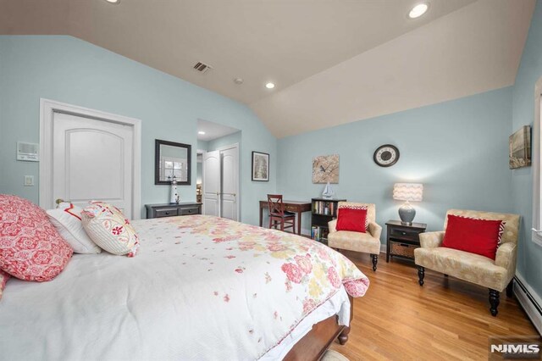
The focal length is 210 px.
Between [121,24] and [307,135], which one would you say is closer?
[121,24]

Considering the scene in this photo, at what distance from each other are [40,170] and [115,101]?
1.15 meters

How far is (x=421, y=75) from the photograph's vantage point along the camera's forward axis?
270cm

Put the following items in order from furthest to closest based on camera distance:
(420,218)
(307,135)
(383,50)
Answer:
(307,135) > (420,218) > (383,50)

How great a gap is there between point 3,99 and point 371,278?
4.34 metres

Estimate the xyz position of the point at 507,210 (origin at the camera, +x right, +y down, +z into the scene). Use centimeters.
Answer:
(285, 36, 248)

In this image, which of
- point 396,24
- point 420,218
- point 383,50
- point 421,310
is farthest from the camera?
point 420,218

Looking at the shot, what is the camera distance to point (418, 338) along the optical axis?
1507 mm

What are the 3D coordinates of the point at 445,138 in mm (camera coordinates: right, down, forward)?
(2470, -592, 2914)

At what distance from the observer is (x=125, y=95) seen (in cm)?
282

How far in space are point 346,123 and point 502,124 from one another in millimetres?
2019

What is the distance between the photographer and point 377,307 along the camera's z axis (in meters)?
1.88

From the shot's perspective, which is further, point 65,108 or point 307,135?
point 307,135

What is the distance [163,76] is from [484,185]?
471cm

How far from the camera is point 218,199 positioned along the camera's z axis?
4.83 meters

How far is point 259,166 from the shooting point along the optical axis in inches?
184

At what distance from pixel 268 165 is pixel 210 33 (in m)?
2.94

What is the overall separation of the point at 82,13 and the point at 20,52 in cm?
77

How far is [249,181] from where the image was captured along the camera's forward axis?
446 centimetres

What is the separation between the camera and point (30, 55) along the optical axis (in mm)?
2172

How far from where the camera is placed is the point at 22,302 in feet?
2.01

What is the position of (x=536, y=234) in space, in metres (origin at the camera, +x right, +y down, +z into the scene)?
(2.24, 0.45, 1.74)

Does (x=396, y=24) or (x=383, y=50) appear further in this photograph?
(x=383, y=50)
